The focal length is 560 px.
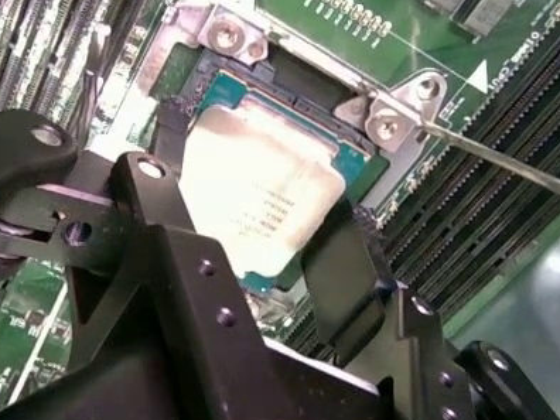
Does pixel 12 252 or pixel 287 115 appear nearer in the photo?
pixel 12 252

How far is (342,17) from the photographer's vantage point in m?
0.137

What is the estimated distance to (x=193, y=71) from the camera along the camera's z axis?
0.457ft

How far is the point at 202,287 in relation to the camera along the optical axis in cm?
8.0

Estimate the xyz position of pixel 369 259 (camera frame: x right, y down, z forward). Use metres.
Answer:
(0.020, 0.011, 0.129)

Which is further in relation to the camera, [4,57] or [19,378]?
[19,378]

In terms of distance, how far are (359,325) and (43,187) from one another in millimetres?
71

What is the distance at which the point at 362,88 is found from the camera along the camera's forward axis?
0.144 m

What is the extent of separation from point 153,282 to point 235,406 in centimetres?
2.6

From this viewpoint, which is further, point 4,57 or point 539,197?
point 539,197

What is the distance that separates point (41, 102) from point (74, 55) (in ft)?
0.051

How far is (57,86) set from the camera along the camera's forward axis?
0.138m

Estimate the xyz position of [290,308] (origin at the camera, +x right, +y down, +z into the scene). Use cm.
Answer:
(0.3, 3.2, 18.1)

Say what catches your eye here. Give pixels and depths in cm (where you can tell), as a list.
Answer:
- socket (290, 88): 14.3 cm
- thin wire lever (528, 168)

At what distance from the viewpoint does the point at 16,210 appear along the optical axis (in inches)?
3.70

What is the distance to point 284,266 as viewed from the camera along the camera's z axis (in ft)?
0.565

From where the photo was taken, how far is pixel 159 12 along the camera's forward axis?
132 millimetres

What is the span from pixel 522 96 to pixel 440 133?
0.023m
